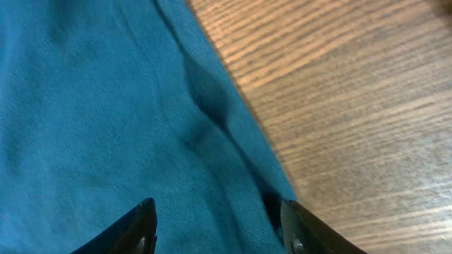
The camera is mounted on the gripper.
Getting the TCP in line with the blue cloth near [129, 128] takes 5 centimetres to the left and 2 centimetres up.
